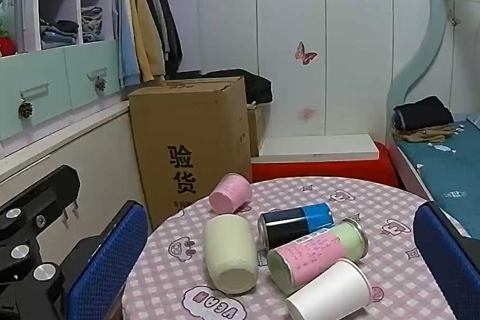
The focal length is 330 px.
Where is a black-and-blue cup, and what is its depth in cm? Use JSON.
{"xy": [294, 223], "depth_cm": 47.5}
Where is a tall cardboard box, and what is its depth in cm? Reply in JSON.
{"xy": [193, 138], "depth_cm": 125.9}
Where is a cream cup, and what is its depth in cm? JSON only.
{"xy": [229, 260], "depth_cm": 38.4}
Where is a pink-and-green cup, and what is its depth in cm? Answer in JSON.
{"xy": [313, 253], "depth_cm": 39.6}
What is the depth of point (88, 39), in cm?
121.7
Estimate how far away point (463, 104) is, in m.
1.822
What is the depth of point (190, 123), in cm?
124.2
